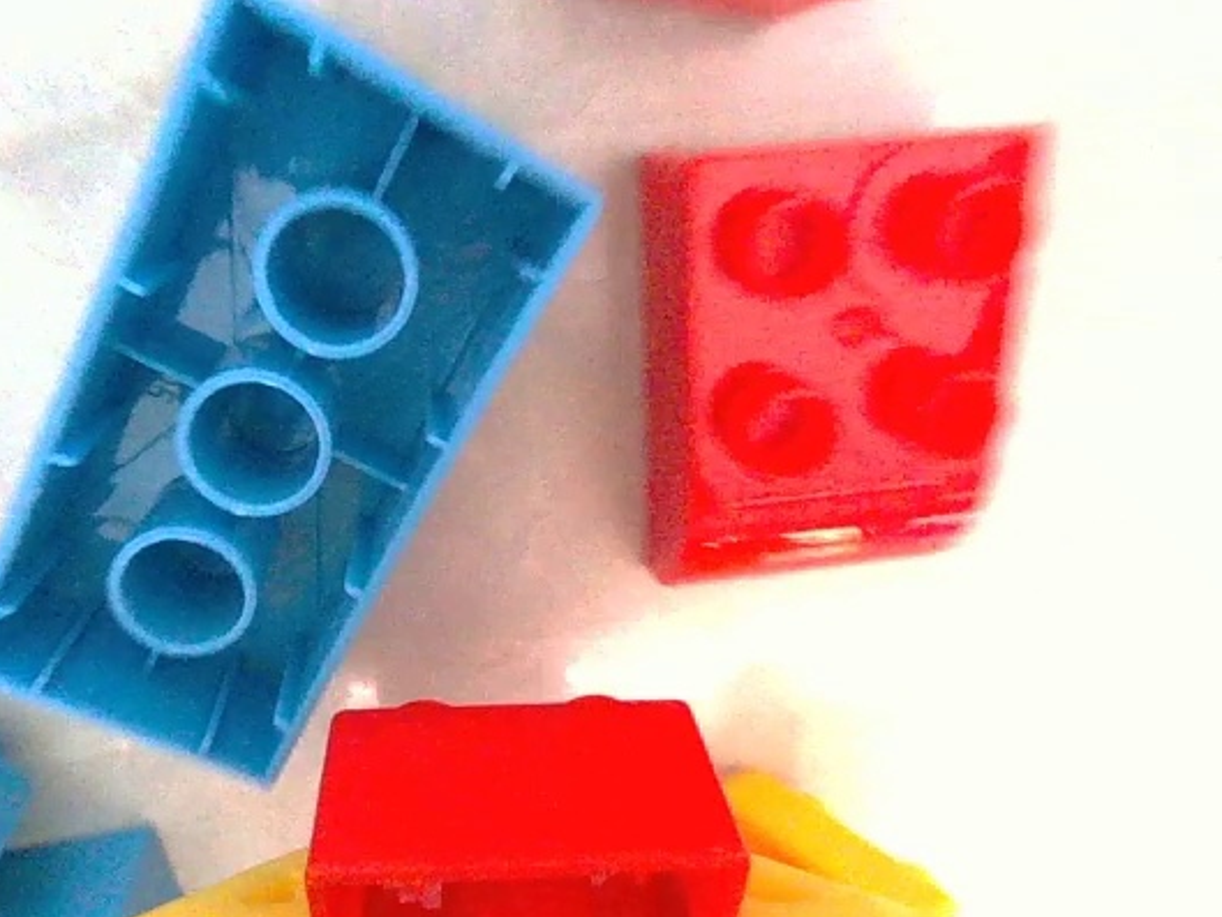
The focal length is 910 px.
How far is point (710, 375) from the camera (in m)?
0.083
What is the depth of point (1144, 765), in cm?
13.4
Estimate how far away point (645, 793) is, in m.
0.068
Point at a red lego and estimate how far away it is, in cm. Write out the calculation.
Position in the image: (525, 869)
Edge pixels: (310, 903), (738, 903)
Size in pixels = 738 - 310 = 428 px
Physical size ≈ 3.0 cm
Depth = focal length · physical size / size in pixels = 910 · 3.0 / 428 = 6.4 cm
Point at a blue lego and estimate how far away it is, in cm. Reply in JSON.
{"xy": [336, 264], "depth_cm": 9.1}
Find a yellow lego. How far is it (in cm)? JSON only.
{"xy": [788, 828], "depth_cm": 11.8}
